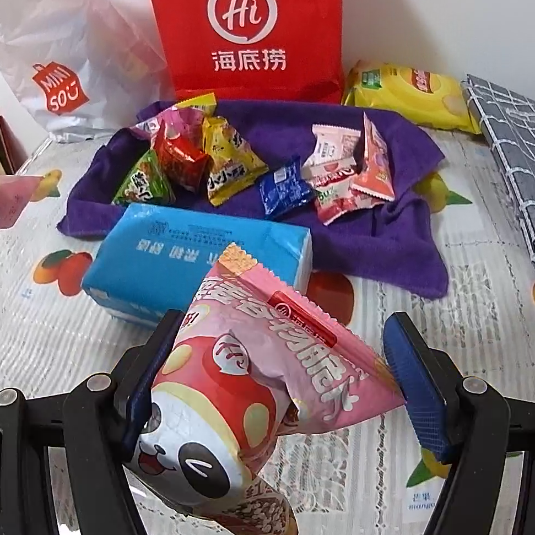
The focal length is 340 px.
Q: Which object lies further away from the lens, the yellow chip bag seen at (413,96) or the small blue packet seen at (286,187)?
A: yellow chip bag
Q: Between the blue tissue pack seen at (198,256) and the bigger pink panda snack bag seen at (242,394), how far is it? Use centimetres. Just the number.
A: 15.5
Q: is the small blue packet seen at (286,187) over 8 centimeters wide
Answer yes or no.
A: no
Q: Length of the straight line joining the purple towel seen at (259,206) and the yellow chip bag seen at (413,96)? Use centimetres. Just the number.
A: 25.0
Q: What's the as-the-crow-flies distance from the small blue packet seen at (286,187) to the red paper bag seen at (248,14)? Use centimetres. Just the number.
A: 21.0
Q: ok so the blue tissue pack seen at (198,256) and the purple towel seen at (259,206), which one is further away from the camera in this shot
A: purple towel
